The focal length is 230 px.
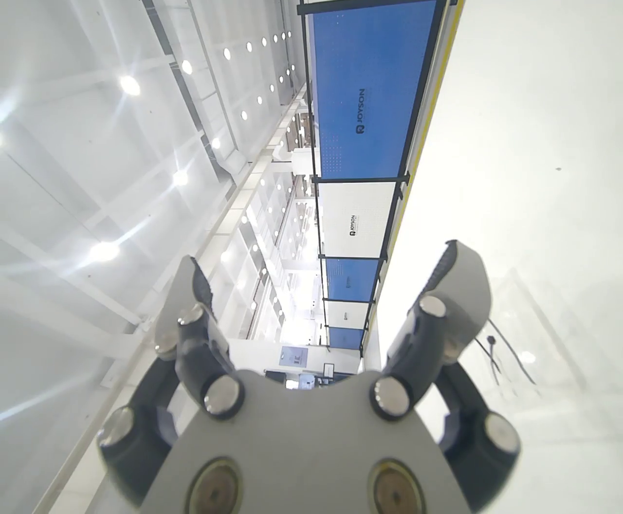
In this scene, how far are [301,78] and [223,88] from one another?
17.537 feet

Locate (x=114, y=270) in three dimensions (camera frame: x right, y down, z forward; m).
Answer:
(-4.912, 0.528, 5.292)

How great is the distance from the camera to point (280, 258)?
8.731 m

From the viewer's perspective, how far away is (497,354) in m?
0.214

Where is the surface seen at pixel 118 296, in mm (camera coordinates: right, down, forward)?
(-4904, 1181, 5391)

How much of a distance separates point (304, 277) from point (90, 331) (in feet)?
20.203

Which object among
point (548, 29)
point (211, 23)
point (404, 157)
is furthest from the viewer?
point (211, 23)

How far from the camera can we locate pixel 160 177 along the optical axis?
6.102 metres

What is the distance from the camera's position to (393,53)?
1.711 meters

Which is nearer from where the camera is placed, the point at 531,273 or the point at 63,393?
the point at 531,273

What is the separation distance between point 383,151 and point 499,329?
2326mm

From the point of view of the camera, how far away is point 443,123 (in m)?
0.314

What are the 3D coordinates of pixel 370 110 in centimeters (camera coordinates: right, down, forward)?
(51.3, -125.9, 198.9)

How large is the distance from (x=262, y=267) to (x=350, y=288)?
5533 millimetres

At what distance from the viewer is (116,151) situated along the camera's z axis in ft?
16.721

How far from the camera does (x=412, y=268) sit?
0.466m

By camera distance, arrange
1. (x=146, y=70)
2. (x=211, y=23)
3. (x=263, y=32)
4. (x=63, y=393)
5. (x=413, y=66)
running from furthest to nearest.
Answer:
(x=263, y=32)
(x=211, y=23)
(x=146, y=70)
(x=63, y=393)
(x=413, y=66)

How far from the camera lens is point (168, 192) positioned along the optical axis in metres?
6.332

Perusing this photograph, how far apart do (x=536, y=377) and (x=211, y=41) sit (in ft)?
33.138

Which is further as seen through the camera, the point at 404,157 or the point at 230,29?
the point at 230,29

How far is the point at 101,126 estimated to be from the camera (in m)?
4.779

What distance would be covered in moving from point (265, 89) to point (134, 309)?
31.816 feet

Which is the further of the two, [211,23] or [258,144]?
[258,144]
